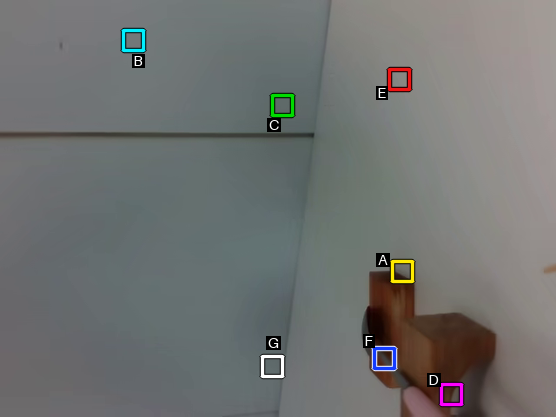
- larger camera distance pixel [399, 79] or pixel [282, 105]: pixel [282, 105]
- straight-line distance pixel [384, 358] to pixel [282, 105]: 28.2 cm
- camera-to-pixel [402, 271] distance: 31.2 cm
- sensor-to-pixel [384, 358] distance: 27.8 cm
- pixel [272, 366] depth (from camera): 64.3 cm
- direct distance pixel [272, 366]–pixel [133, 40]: 40.4 cm
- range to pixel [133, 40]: 44.1 cm
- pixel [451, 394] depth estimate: 21.7 cm
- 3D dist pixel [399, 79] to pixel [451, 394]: 18.2 cm
